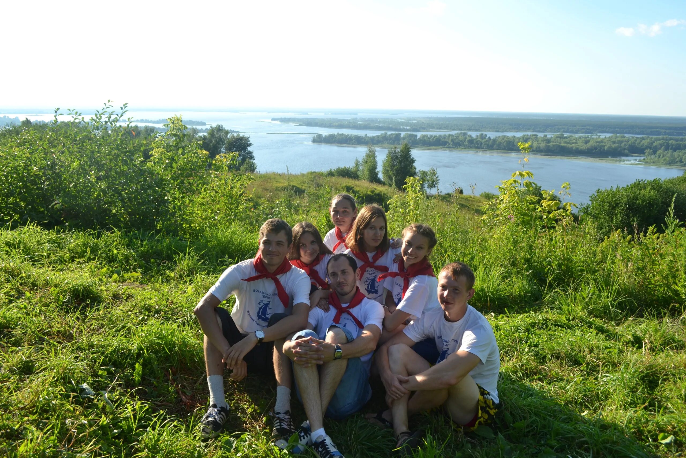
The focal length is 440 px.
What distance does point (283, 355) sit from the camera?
2709 mm

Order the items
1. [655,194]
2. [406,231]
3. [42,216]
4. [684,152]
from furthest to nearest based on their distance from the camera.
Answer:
[684,152] → [655,194] → [42,216] → [406,231]

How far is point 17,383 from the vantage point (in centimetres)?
262

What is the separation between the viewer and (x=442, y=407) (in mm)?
2764

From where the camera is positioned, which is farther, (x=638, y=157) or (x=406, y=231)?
(x=638, y=157)

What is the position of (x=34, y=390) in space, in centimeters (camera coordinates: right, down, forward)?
(-177, 93, 252)

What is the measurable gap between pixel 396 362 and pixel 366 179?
49.5 meters

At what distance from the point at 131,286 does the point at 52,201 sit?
2681 millimetres

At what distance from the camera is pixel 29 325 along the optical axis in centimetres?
323

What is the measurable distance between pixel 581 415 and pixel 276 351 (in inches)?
79.2

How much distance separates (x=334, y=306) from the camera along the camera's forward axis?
2988 mm

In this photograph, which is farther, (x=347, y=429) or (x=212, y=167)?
(x=212, y=167)

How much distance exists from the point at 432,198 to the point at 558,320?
378 centimetres

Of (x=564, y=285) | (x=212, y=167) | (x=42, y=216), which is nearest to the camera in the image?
(x=564, y=285)

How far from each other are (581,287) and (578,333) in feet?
3.02

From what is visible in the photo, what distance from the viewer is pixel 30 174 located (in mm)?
5855

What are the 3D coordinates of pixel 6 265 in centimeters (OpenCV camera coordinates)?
(-315, 34, 409)

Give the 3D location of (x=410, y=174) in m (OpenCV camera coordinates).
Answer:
(8.89, -7.18, 57.75)

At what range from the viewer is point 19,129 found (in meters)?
7.09

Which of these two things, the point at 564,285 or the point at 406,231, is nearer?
the point at 406,231

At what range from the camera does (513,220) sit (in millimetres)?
6113

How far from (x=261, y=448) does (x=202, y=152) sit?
214 inches

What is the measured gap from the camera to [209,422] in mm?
2545
